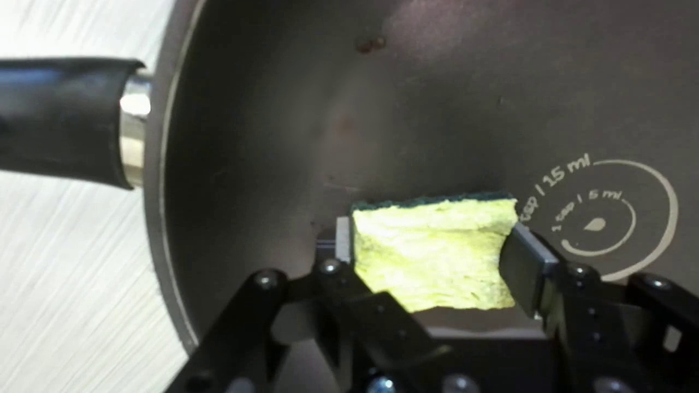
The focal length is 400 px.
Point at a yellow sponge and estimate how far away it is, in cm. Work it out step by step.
Position in the image: (437, 256)
Endpoints: (434, 198), (438, 306)
Size in the image = √((438 - 434)² + (306 - 198)²) = 108 px
True size ≈ 4.3 cm
Distance from the camera = focal length · true size / size in the image = 400 · 4.3 / 108 = 15.9 cm
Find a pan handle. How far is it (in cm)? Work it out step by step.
Position in the image: (63, 120)
Endpoints: (70, 178), (77, 57)
Size in the image = √((77 - 70)² + (178 - 57)²) = 121 px
True size ≈ 3.9 cm
Distance from the camera = focal length · true size / size in the image = 400 · 3.9 / 121 = 12.9 cm
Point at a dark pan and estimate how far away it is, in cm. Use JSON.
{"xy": [262, 125], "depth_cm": 15.7}
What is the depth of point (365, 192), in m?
0.172
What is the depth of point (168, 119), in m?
0.118
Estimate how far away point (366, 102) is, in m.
0.154
